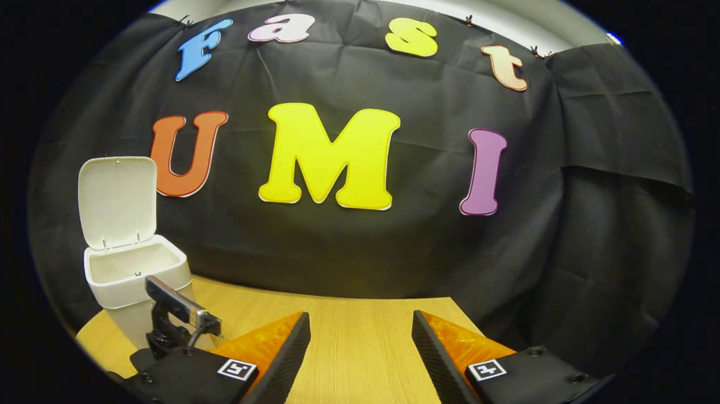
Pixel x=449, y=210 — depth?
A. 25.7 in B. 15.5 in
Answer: A. 25.7 in
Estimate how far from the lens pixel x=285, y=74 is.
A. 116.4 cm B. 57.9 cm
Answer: B. 57.9 cm
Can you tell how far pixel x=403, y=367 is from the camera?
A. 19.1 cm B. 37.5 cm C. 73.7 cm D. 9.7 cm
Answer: B. 37.5 cm
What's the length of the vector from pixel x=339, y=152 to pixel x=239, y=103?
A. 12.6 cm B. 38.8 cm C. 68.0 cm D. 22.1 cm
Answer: B. 38.8 cm
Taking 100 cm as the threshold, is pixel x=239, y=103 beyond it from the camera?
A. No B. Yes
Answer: A. No
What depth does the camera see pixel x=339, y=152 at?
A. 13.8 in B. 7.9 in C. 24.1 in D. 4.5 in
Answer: C. 24.1 in
